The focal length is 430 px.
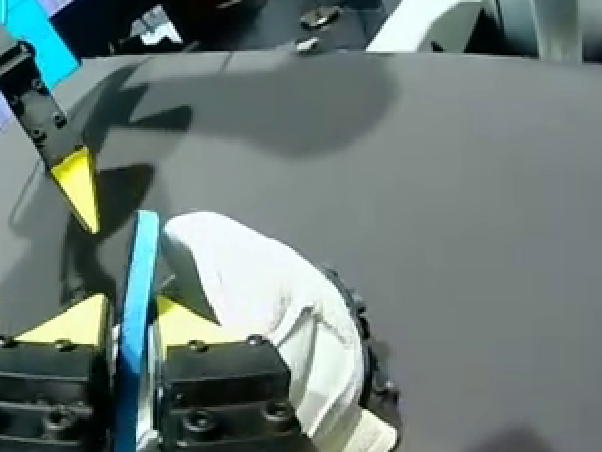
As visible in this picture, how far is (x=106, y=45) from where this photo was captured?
208.6 centimetres

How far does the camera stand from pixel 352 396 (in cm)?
13.7

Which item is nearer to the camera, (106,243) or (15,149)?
(106,243)

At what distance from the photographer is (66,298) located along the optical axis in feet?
0.98

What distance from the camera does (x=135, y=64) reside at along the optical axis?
638mm

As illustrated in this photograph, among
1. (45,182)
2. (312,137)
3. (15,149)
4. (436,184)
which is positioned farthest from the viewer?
(15,149)

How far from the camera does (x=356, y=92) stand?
34.9 centimetres

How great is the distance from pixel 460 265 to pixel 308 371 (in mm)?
125

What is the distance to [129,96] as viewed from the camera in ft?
1.77

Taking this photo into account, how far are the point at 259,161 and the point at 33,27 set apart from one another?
2033 millimetres

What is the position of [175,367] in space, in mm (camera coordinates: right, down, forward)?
(-23, 29, 81)

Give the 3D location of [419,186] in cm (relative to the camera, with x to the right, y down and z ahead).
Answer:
(7.5, -2.1, 26.1)

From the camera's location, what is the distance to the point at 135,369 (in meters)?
0.10

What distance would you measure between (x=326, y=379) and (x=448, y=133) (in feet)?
0.68

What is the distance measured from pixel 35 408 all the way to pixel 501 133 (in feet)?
0.92

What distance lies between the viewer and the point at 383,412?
0.18 meters

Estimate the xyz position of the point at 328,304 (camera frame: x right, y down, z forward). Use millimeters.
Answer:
(9, 23, 127)

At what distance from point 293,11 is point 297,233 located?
8.460 ft

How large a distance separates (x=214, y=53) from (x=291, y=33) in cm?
193.4

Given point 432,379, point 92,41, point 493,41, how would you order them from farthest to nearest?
point 92,41, point 493,41, point 432,379

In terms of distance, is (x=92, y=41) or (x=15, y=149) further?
(x=92, y=41)

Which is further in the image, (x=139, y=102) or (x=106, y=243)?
(x=139, y=102)

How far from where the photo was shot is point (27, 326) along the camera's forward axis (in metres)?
0.29
